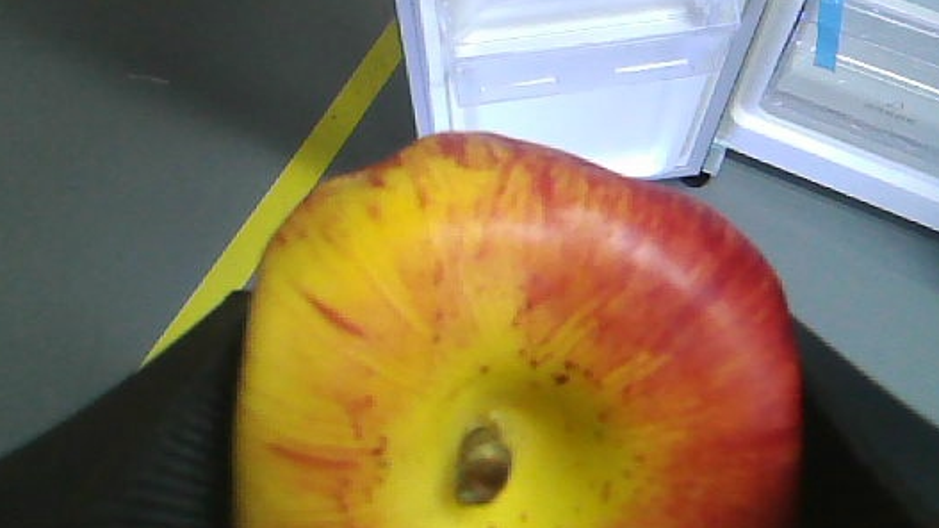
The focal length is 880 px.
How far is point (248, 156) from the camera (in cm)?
132.9
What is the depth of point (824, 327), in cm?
119.7
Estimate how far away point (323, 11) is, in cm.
148.3
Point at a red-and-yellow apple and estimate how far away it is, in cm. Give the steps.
Location: (519, 364)
Opposite edges: (244, 363), (797, 363)
Size in pixels = 797 - 244 = 553 px
True size ≈ 6.0 cm
Depth = focal length × true size / size in pixels = 880 × 6.0 / 553 = 9.5 cm
